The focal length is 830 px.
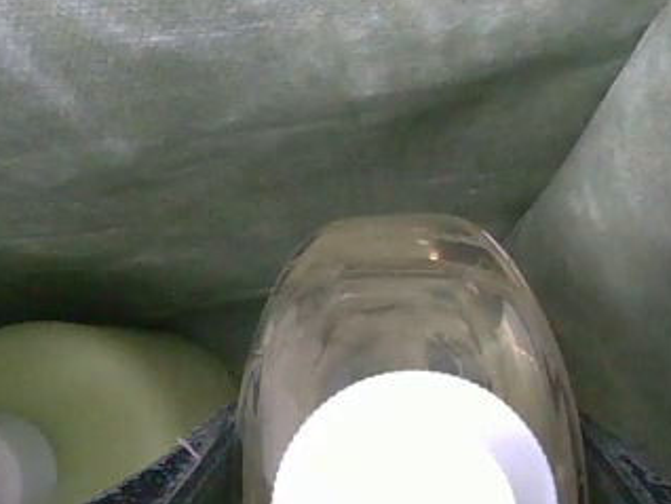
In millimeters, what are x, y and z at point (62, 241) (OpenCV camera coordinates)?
(-66, -2, 209)

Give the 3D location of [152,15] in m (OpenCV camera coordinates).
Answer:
(-0.022, -0.029, 0.107)

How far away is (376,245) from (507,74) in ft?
0.113

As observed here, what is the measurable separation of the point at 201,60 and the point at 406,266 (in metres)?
0.041

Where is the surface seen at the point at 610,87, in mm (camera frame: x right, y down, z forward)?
(47, -28, 139)

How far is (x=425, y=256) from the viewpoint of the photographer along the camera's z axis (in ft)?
0.420

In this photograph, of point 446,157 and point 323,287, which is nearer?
point 323,287

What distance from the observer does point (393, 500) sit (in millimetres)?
91

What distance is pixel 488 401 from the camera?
3.77 inches

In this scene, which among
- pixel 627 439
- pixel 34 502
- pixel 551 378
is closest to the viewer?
pixel 551 378

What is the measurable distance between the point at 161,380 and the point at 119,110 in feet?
0.440

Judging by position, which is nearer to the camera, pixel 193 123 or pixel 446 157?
pixel 193 123

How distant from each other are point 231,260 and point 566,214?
0.404 ft

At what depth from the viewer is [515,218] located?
226 millimetres

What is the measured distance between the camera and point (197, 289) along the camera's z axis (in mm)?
291

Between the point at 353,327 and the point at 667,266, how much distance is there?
0.047 meters

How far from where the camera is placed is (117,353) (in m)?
0.239

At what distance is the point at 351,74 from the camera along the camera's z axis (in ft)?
0.408

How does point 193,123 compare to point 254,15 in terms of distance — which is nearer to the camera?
point 254,15

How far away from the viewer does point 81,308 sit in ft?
0.920

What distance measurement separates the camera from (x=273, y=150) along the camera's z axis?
0.153 m

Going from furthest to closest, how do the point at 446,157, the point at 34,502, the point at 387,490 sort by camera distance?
the point at 34,502
the point at 446,157
the point at 387,490

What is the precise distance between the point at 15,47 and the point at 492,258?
0.072 meters
